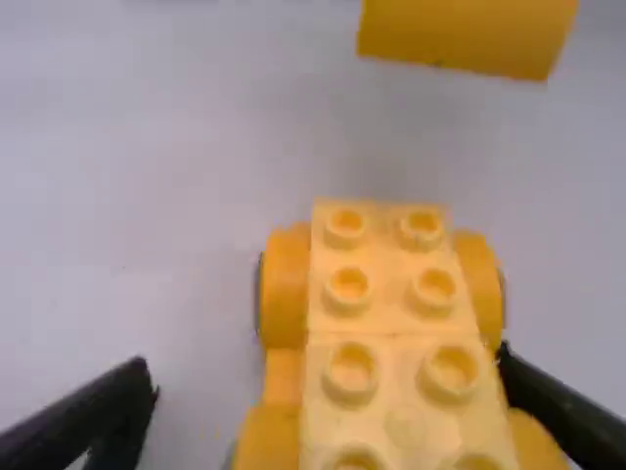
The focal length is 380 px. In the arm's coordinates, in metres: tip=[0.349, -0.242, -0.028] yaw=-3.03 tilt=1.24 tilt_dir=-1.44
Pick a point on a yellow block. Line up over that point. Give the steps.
Yellow block: pixel (512, 38)
Where the gripper would land: (323, 377)
Offset right in the image ~ 0.040 m
Offset up in the image ~ 0.031 m
Image right, in the arm's axes = (cos(yaw), sin(yaw)) = (cos(-3.03), sin(-3.03)) = (-0.994, -0.111)
Image up, in the arm's axes = (-sin(yaw), cos(yaw)) = (0.111, -0.994)
Move = offset right * image right + offset up * image up = 0.040 * (-0.994, -0.111) + 0.031 * (0.111, -0.994) = (-0.036, -0.035) m
Goal = tip + move = (0.349, -0.242) + (-0.036, -0.035) = (0.313, -0.277) m
Length of the move = sqrt((-0.036)**2 + (-0.035)**2) = 0.050 m
Lined up before moving (within 0.02 m)? 0.050 >= 0.02, so no
